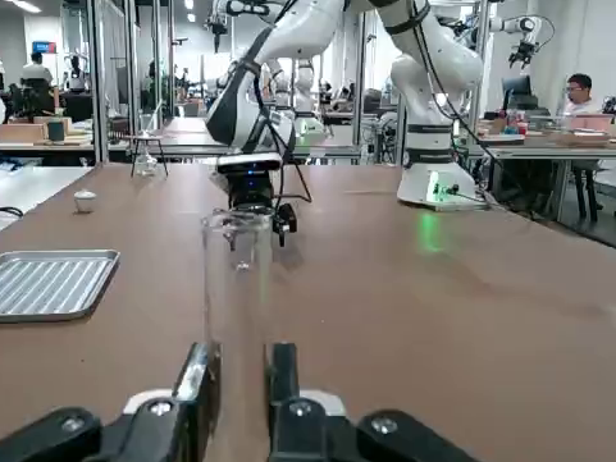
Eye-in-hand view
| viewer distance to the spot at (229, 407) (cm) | 14.1 |
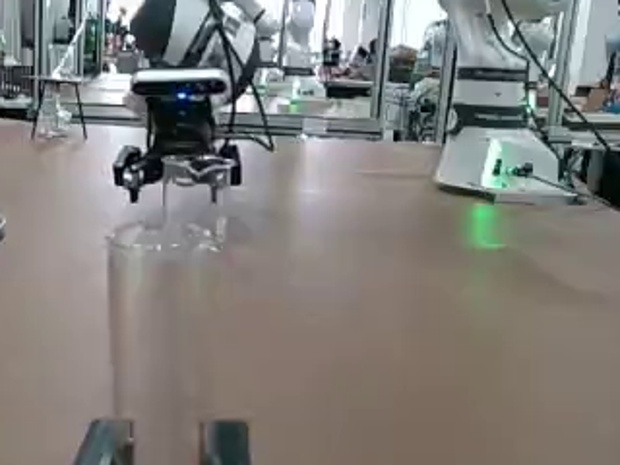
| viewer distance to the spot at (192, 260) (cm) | 14.3 |
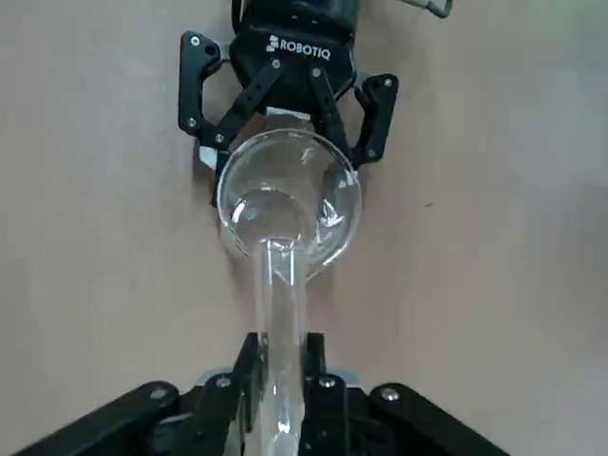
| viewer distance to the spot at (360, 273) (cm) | 30.2 |
